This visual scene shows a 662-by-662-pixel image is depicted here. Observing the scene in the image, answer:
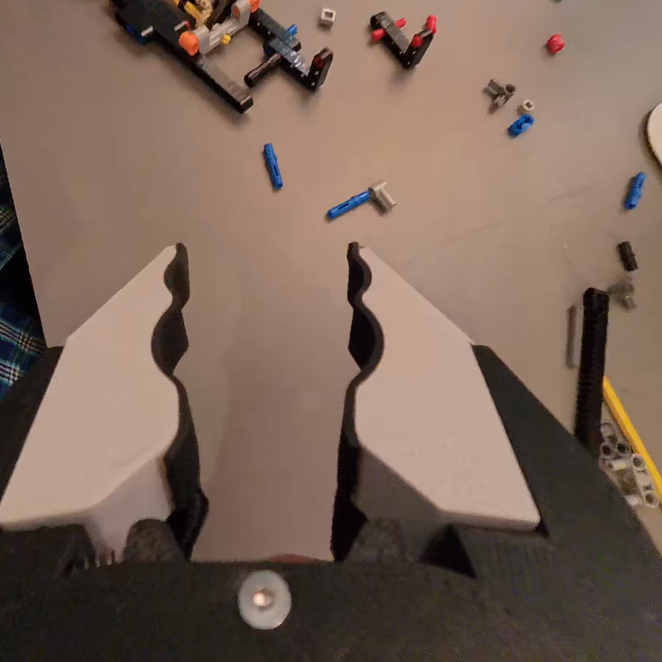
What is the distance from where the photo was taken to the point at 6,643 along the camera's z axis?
45 mm

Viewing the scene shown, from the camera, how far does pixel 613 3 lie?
1.008 ft

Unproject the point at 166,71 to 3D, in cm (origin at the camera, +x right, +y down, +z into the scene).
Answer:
(-9.1, -14.4, 22.2)

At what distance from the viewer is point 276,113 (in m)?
0.234

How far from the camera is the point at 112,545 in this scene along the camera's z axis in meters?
0.065

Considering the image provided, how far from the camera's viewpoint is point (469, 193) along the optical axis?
10.01 inches

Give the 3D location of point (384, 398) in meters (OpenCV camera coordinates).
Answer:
(0.009, 0.011, 0.083)

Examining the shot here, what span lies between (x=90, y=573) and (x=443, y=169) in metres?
0.251

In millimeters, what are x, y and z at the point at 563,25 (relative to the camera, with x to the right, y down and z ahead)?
(146, -199, 294)

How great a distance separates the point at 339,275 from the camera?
8.95 inches

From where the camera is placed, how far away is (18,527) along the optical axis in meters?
0.057

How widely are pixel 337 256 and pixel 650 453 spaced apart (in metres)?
0.181

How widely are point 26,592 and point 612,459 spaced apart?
251 mm

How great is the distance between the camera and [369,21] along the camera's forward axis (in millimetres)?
260

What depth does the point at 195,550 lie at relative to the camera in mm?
190
